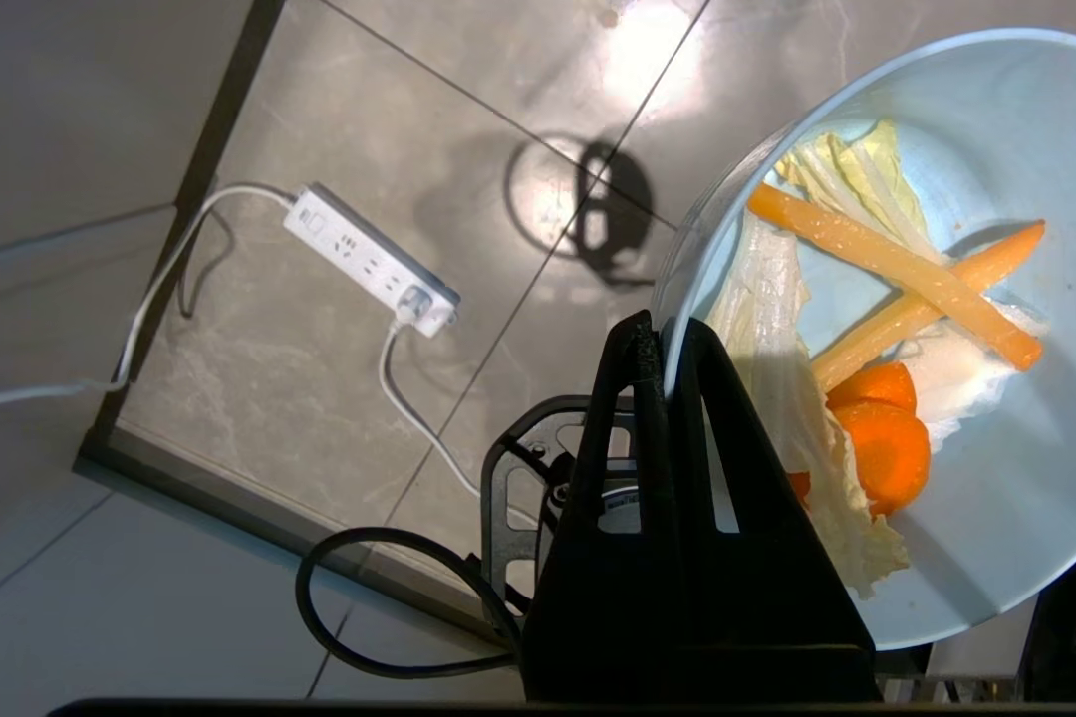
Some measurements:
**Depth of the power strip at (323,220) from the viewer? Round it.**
73 centimetres.

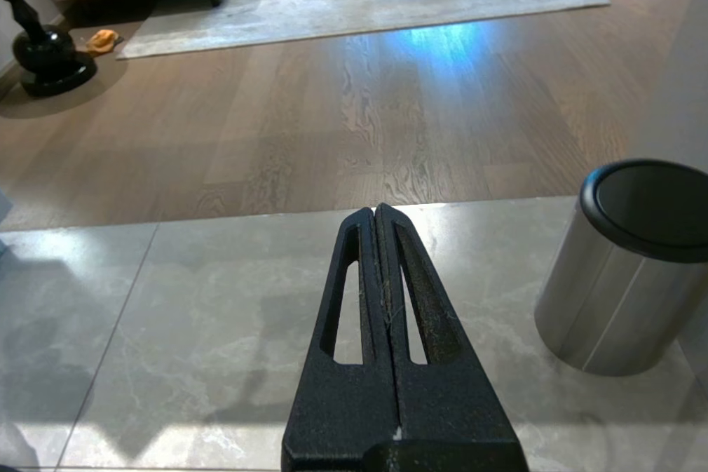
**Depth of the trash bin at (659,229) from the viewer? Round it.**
59 centimetres.

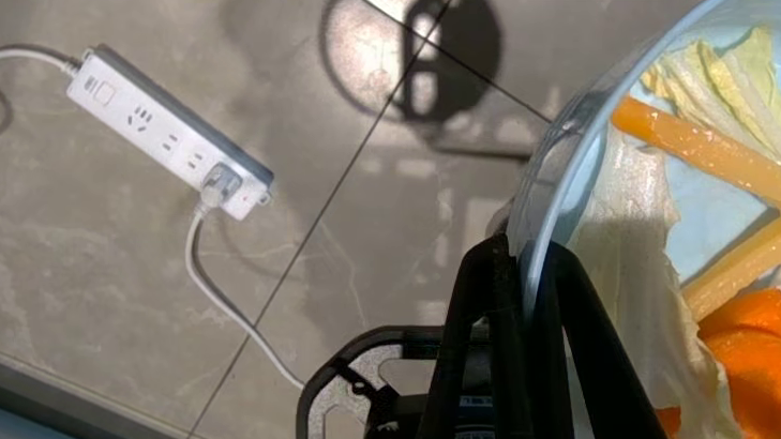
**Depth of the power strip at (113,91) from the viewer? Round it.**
69 centimetres.

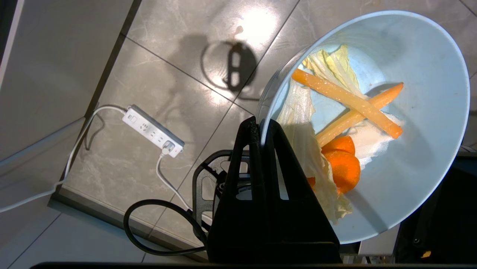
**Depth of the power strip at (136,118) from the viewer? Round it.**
77 centimetres.

